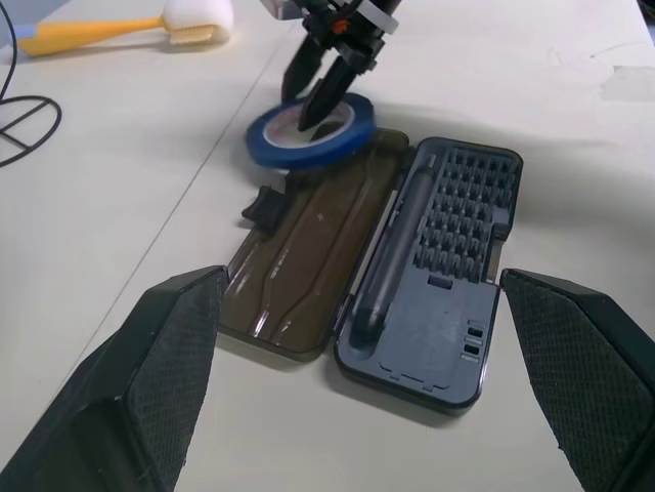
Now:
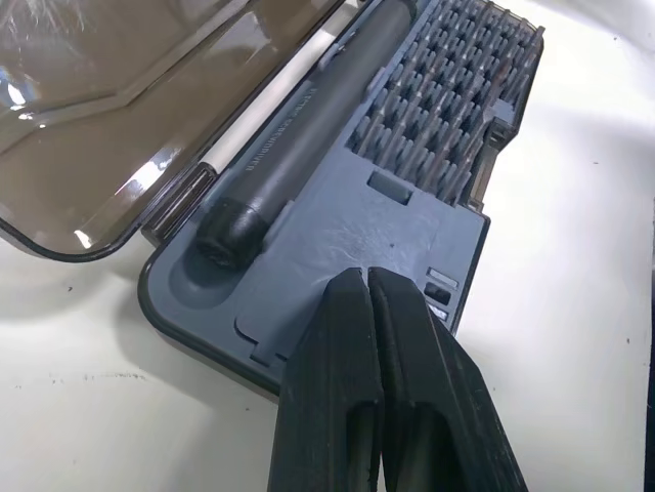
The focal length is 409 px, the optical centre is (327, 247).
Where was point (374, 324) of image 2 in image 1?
on the gripper
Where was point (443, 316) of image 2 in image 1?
on the gripper
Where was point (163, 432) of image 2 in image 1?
out of view
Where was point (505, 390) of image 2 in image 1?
out of view
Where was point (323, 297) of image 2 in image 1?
on the gripper
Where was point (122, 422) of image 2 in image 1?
out of view
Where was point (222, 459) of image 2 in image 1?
out of view
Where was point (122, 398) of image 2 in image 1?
out of view
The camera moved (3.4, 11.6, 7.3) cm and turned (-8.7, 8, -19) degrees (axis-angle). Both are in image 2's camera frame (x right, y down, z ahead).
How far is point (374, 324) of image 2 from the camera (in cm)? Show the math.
Same point in image 1: it moves with the camera, so can't triangulate
Depth by eye ≈ 7.0 cm
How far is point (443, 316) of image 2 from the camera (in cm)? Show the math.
Same point in image 1: it moves with the camera, so can't triangulate
Depth by eye ≈ 11.1 cm
